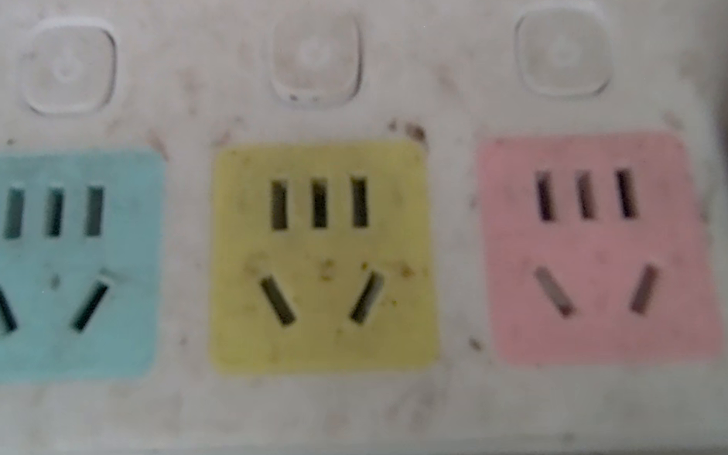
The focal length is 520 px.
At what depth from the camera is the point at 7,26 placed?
3.42 inches

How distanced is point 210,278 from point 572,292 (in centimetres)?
5.5

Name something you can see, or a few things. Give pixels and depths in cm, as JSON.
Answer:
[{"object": "power strip", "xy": [148, 421], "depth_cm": 7.2}]

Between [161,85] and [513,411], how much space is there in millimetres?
73

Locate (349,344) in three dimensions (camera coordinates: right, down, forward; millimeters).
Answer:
(-2, 16, 77)

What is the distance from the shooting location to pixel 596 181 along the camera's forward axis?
0.280 feet

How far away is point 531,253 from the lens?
0.082 meters

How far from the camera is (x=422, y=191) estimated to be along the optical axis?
83 mm

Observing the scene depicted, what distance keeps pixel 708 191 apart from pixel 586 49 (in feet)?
0.094

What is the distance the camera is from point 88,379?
73mm

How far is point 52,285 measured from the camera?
76 millimetres

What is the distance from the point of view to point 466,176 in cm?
8.4

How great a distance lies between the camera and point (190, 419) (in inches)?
2.86

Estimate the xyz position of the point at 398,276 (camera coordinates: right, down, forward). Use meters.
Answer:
(0.005, 0.007, 0.080)
